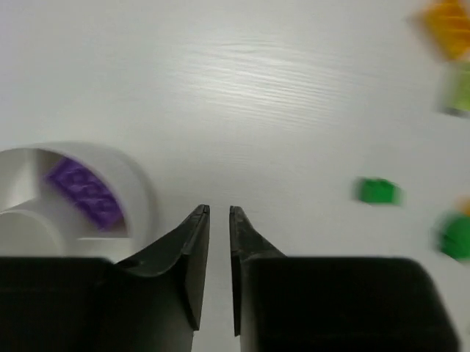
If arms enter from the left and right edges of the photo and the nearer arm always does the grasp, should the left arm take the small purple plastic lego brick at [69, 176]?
Yes.
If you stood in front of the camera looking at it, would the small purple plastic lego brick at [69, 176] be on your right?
Yes.
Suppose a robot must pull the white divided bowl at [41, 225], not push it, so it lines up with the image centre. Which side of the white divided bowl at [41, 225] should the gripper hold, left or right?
Right.
